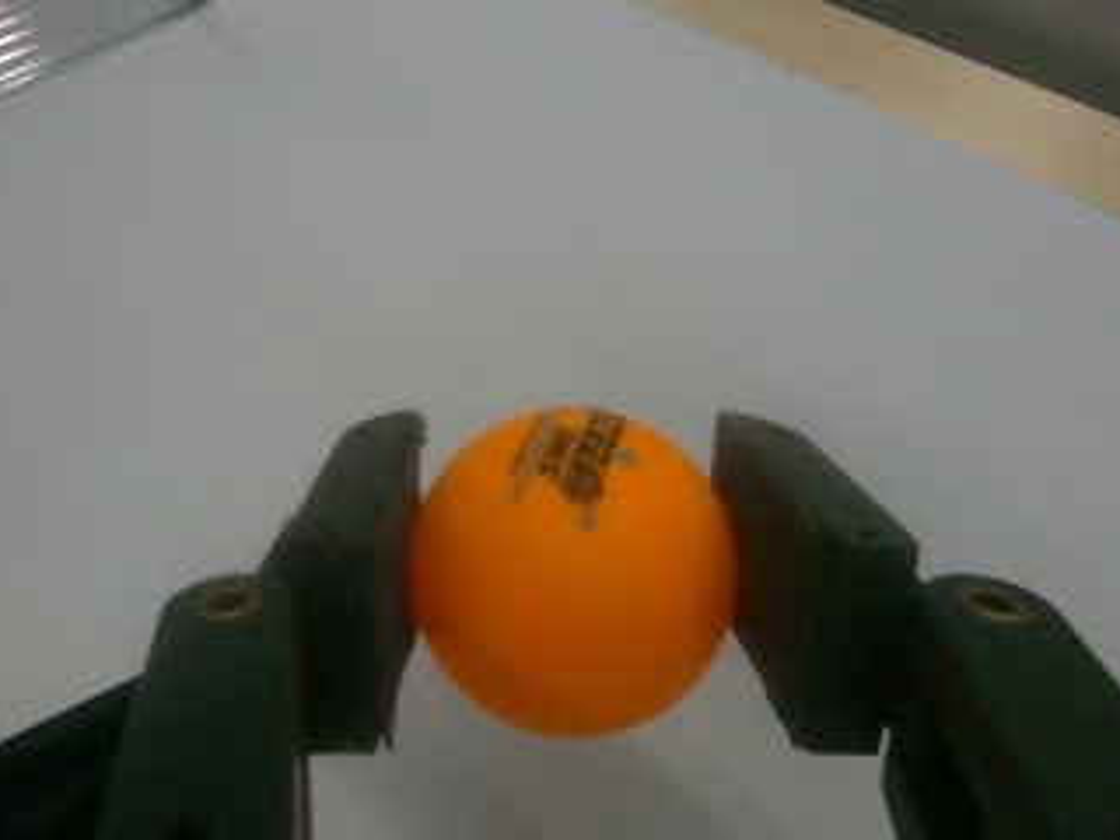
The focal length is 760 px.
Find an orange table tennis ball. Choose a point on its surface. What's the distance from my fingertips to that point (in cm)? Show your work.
Where the fingertips would meet: at (558, 478), depth ≈ 11.2 cm
Orange table tennis ball: at (568, 558), depth ≈ 6.9 cm
Forward = object depth - fingertip depth = 6.9 - 11.2 = -4.3 cm
Right of the fingertips ≈ -0.3 cm
Down from the fingertips ≈ 0.4 cm
Straight-line distance = √(forward² + right² + down²) = √((-4.3)² + (-0.3)² + 0.4²) = 4.3 cm
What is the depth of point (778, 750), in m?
0.14
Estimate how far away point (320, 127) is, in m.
0.24
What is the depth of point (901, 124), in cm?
25.4
